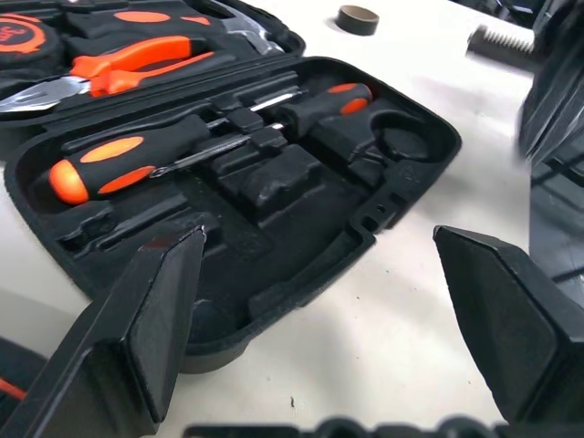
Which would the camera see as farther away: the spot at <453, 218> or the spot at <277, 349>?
The spot at <453, 218>
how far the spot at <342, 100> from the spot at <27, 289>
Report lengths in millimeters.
212 mm
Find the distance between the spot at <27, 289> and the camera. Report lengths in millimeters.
147 mm
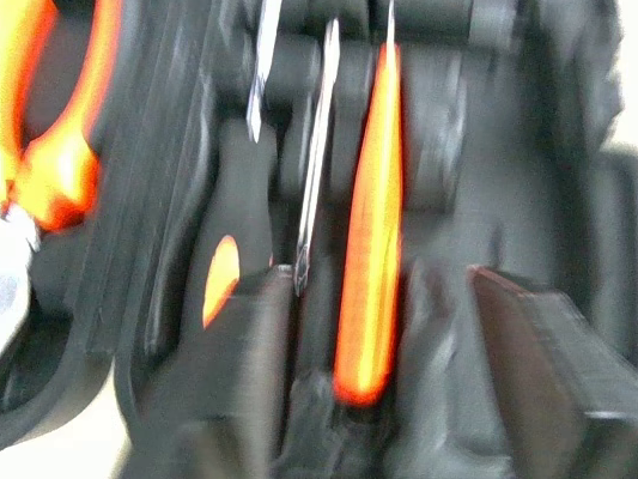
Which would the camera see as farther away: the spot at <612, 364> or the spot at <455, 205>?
The spot at <455, 205>
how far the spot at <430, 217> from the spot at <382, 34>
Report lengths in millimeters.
69 mm
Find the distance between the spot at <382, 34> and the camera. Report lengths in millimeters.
164 mm
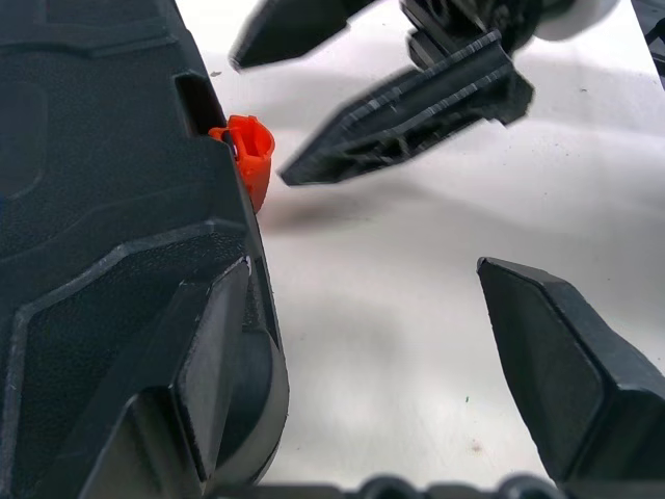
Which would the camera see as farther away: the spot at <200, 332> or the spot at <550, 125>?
The spot at <550, 125>
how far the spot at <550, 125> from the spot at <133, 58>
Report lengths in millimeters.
215 mm
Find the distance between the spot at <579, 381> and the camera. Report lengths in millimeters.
65 mm
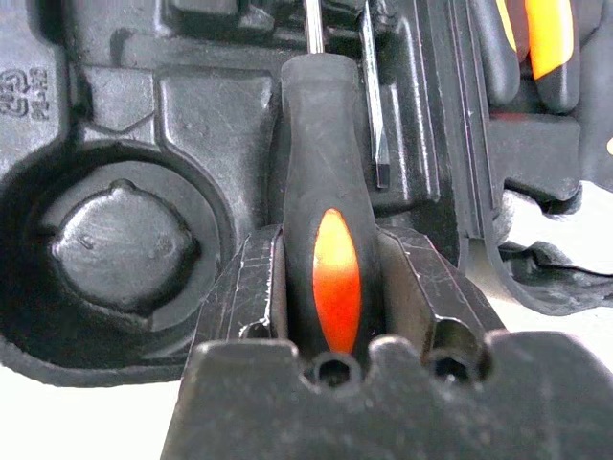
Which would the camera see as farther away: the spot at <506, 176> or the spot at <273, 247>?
The spot at <506, 176>
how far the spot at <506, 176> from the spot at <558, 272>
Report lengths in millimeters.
47 mm
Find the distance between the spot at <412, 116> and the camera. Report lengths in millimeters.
126 mm
